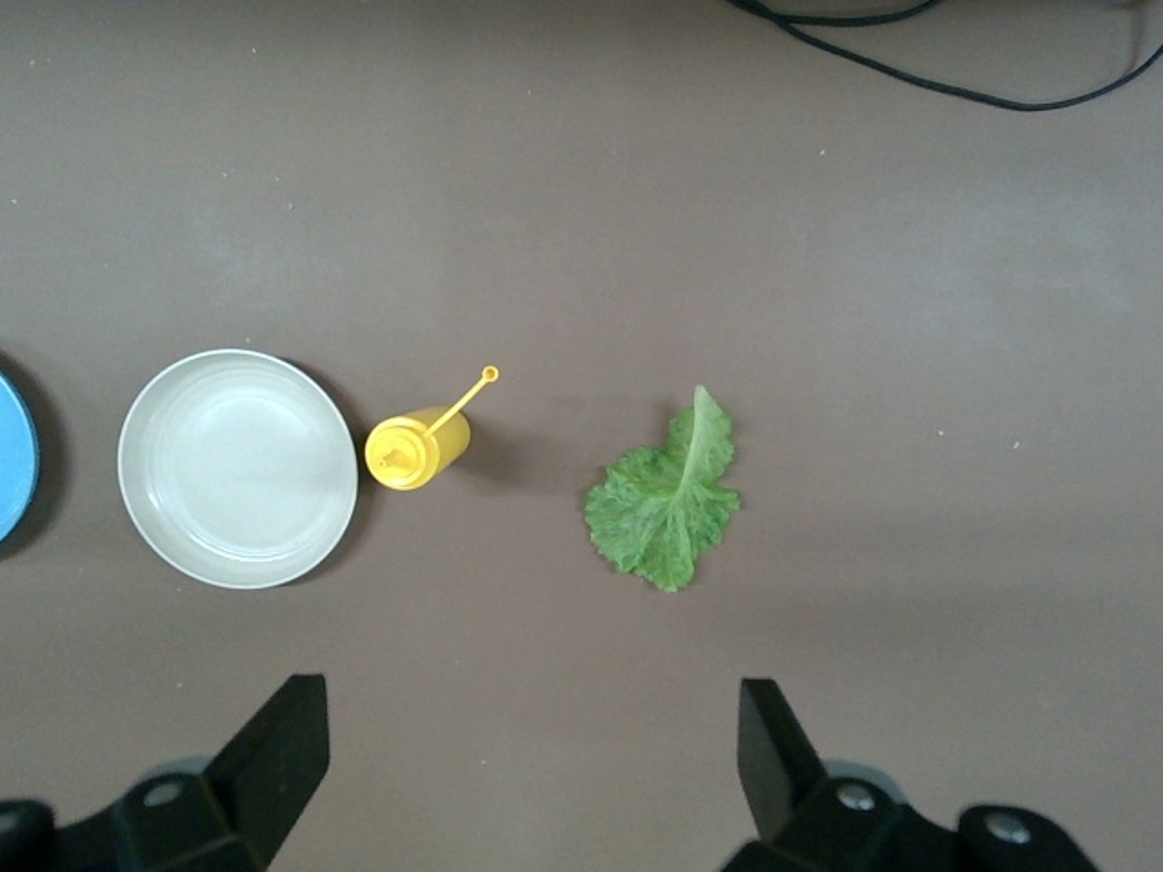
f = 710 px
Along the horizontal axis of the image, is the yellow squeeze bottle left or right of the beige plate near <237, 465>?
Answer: right
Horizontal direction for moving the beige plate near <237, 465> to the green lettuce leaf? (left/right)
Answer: right
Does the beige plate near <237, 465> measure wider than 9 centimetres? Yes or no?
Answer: yes
